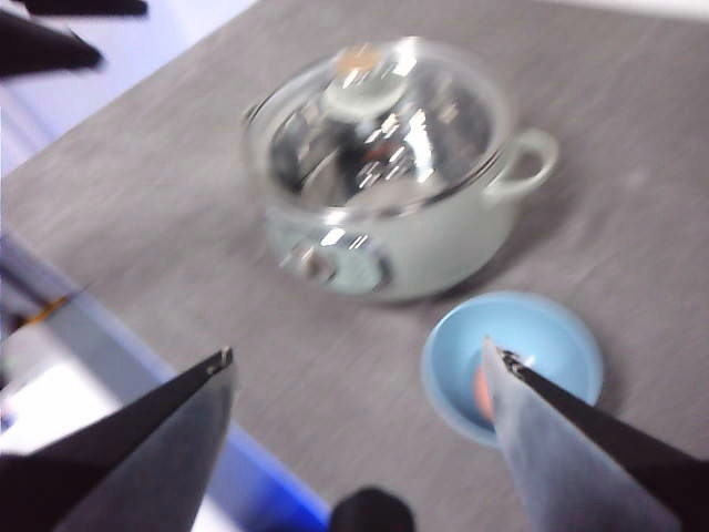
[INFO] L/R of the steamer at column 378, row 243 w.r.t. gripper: Right
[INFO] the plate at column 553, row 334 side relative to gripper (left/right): Right
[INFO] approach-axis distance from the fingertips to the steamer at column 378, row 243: 24.8 centimeters
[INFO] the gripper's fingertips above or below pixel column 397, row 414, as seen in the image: Above
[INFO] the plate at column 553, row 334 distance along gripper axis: 22.8 centimeters
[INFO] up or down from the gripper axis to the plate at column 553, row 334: Down
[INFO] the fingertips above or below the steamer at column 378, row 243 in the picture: Below
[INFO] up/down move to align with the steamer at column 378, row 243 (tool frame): Down: 5.1 centimeters
